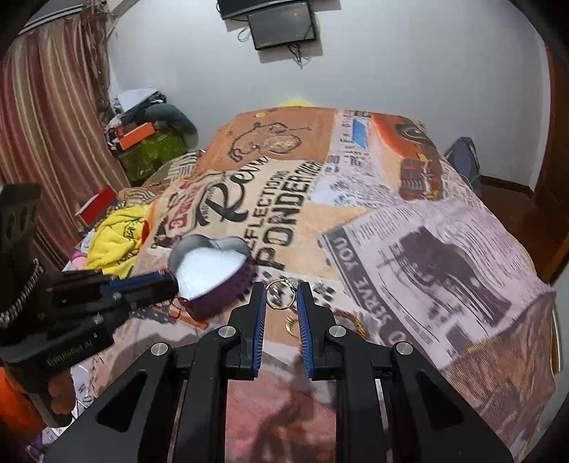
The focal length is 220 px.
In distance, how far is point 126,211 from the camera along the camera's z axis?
0.544 meters

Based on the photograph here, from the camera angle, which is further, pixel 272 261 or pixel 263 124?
pixel 263 124

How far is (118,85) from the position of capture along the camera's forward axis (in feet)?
4.569

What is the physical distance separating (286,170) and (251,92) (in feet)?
4.200

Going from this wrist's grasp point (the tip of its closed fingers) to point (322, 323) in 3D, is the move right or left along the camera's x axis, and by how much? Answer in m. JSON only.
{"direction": "right", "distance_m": 0.018}

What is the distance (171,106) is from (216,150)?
1222 mm

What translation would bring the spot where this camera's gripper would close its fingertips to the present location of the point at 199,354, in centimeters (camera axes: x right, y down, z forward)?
(-2.8, 0.4, -6.5)

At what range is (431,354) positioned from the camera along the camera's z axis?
122 millimetres

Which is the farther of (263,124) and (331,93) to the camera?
(331,93)

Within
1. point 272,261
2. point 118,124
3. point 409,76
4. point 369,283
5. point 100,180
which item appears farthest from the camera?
point 100,180

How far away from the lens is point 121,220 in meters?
0.522

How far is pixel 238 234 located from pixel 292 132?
20.13 inches

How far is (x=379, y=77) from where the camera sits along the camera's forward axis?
0.994m

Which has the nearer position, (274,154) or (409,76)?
(274,154)

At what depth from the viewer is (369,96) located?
1.111 m

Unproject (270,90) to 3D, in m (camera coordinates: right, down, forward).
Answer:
(-0.049, -0.998, 1.276)

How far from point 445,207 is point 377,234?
0.513 ft

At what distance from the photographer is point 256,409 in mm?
143

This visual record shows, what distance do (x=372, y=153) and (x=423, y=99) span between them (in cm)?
104.2

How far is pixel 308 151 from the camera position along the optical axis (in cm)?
56.6

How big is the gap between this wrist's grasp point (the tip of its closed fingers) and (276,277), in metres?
0.123

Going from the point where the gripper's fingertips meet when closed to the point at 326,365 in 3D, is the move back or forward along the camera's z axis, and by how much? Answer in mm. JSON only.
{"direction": "back", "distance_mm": 63}

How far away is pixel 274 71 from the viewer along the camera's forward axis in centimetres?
116.4

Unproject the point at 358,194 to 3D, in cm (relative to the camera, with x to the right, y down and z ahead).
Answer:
(12.4, -6.3, 31.7)

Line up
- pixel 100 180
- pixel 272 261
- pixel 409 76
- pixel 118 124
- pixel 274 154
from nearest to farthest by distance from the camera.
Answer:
1. pixel 272 261
2. pixel 274 154
3. pixel 409 76
4. pixel 118 124
5. pixel 100 180

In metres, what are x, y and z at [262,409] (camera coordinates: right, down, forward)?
(-0.013, 0.146, 0.143)

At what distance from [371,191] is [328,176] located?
8.1 centimetres
